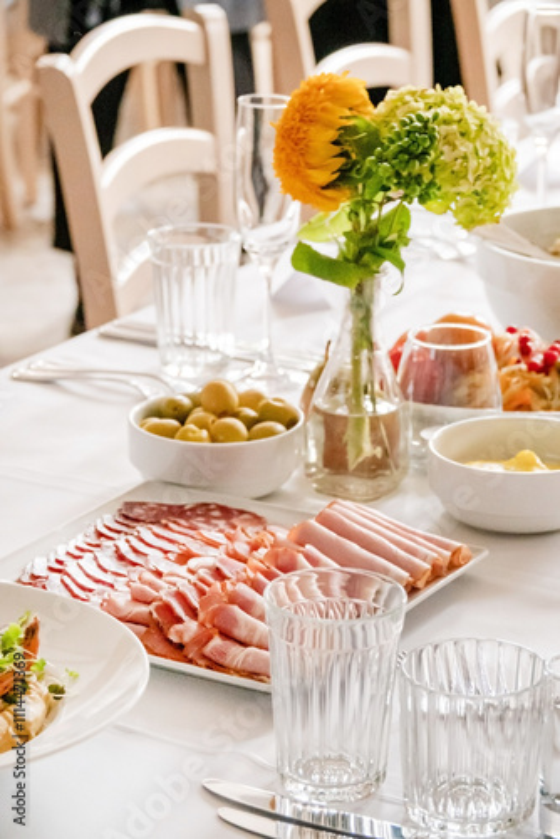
- true width of the tall glass tumbler at (332, 678): 0.06 m
- true width of the glass vase at (357, 410): 0.07 m
- the flower bouquet at (376, 235) vs the glass vase at (357, 410) (larger): The flower bouquet
